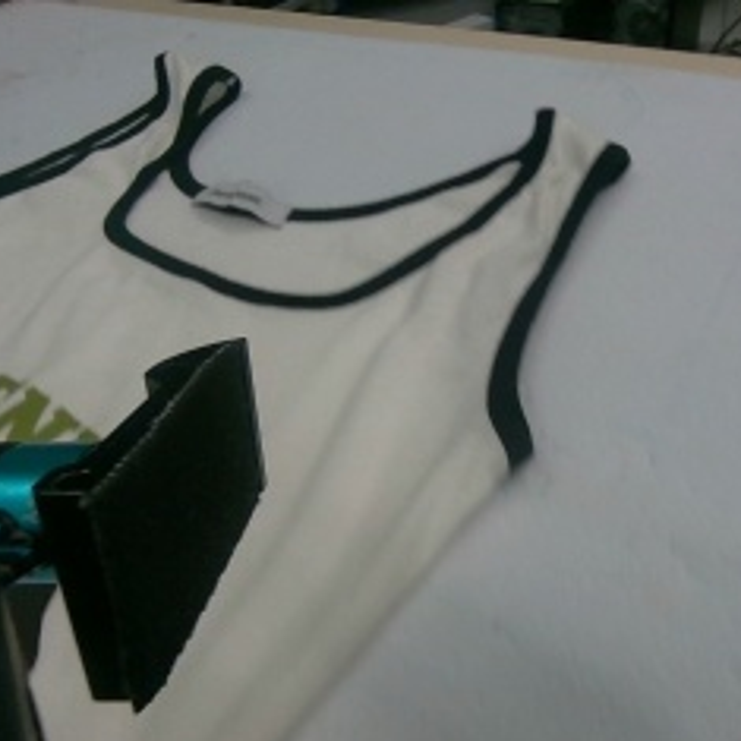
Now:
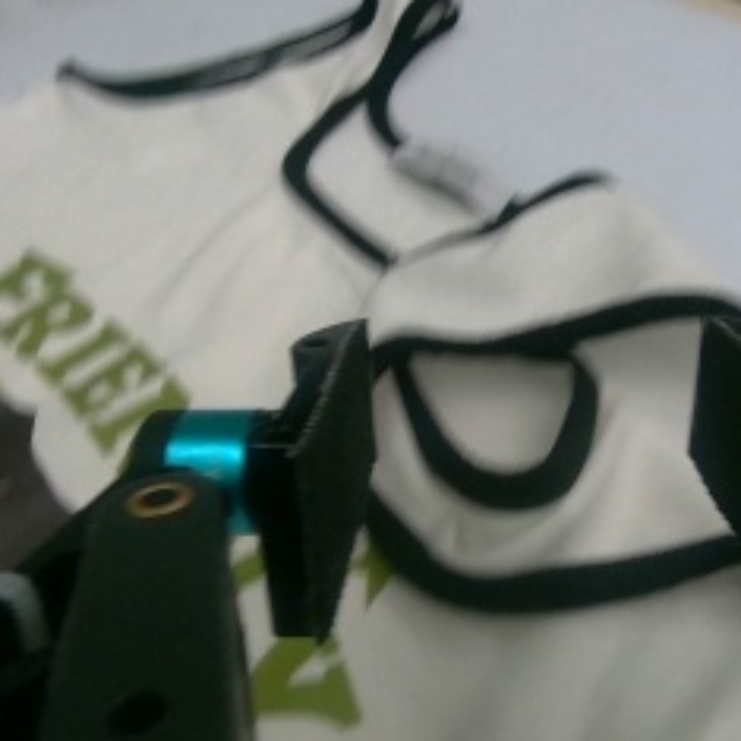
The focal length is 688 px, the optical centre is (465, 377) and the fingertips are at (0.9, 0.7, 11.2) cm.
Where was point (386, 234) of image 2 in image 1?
[196, 256]
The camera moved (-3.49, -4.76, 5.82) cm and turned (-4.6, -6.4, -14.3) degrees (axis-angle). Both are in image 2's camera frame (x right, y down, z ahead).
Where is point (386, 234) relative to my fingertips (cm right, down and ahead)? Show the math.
In image 1: (196, 256)
Lens distortion: small
Without the rotation = (196, 256) rotated by (4.6, 6.4, 14.3) degrees = (320, 151)
Parallax in y = 151 − 234 = -83 px
Pixels from centre = 151 − 377 = -226 px
Depth = (focal length × move down − pixels from centre × move ahead) ÷ parallax = (688 × (-4.76) − (-226) × 5.82) ÷ (-83) = (-3274.88 − (-1315.32)) ÷ (-83) = -1959.56 ÷ (-83) = 23.6 cm
Right of the camera = (x − centre x) × depth ÷ focal length = (386 − 465) × 23.6 ÷ 688 = -2.7 cm
Down from the camera = (y − centre y) × depth ÷ focal length = (234 − 377) × 23.6 ÷ 688 = -4.9 cm
Offset = (right, down, depth) − fingertips = (-2.7, -4.9, 23.6) − (0.9, 0.7, 11.2) = (-3.6, -5.6, 12.4) cm
Is that point where the fingertips would close? no
